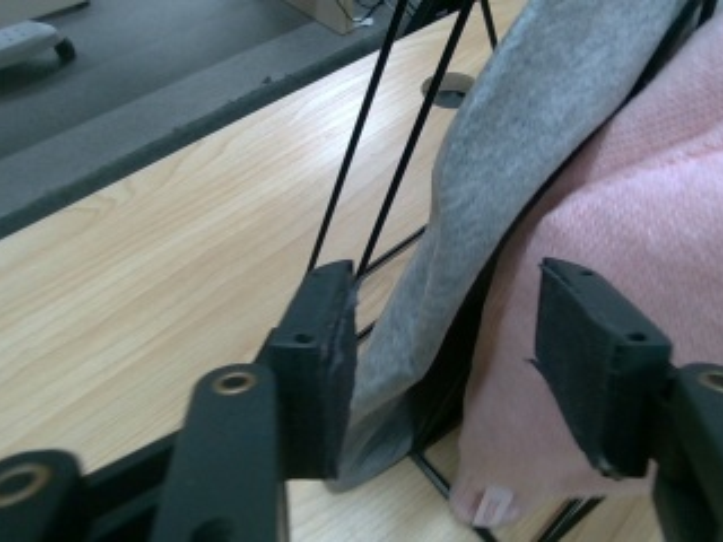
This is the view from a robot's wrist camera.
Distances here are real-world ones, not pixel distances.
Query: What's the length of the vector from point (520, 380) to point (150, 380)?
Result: 19.3 cm
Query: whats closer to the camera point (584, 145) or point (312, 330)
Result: point (312, 330)
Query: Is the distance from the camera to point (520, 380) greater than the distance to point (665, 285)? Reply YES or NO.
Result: YES
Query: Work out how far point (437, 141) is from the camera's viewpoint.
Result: 35.1 cm
